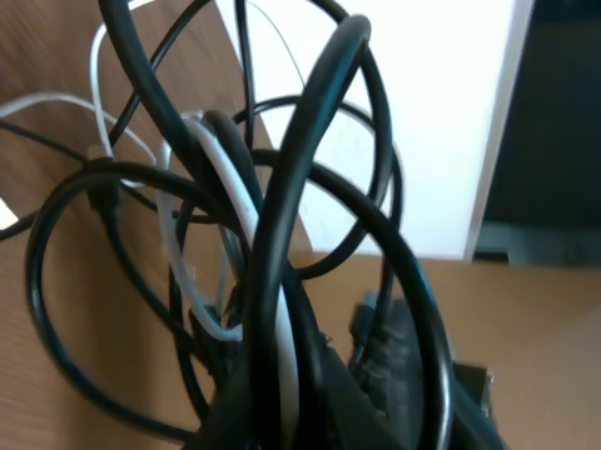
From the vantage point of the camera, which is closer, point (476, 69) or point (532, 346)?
point (476, 69)

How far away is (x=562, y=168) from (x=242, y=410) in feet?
2.856

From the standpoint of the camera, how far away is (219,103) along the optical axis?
0.540 meters

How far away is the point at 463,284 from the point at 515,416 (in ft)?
0.895

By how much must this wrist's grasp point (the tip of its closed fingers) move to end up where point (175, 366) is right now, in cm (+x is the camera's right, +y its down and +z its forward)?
(-14.5, 13.5, 38.4)

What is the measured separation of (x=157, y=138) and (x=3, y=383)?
25.1 cm

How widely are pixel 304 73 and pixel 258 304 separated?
563 mm

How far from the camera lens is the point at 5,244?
0.891 feet

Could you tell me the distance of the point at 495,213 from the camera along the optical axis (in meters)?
0.921

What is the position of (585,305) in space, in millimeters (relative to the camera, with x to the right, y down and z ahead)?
(566, 161, 815)

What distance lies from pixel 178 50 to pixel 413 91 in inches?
12.80

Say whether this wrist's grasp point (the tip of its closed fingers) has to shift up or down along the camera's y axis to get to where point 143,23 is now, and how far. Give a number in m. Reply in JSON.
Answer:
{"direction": "up", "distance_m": 0.231}

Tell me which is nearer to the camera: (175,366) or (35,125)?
(35,125)

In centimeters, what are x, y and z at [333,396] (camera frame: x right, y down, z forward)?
(0.6, 2.9, 6.9)

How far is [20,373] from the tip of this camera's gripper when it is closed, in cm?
28.7

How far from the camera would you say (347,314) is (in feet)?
2.974

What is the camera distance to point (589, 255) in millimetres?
879

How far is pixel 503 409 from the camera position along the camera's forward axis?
732mm

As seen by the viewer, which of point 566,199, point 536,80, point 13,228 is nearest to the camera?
point 13,228

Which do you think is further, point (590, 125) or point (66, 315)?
point (590, 125)

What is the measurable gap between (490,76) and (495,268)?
1.630 ft

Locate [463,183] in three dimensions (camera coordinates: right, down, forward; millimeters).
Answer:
(287, -74, 722)

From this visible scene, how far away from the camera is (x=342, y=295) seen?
0.936 meters

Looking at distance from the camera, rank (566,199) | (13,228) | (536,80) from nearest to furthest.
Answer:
(13,228), (536,80), (566,199)

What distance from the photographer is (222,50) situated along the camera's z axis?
0.539 meters

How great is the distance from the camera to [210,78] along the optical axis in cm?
51.5

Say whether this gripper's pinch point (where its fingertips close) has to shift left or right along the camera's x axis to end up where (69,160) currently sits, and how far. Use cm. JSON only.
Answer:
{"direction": "left", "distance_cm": 18.1}
